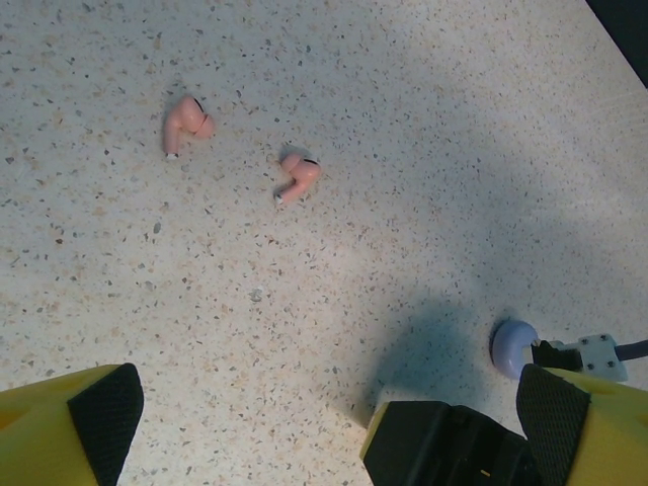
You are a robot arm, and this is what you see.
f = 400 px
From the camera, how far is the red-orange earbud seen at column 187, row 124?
Estimated at 194mm.

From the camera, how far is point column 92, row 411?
Estimated at 76mm.

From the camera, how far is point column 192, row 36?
Estimated at 205mm.

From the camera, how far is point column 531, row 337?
Estimated at 328mm.

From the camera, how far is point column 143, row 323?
Estimated at 191mm.

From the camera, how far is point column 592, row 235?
Estimated at 428mm.

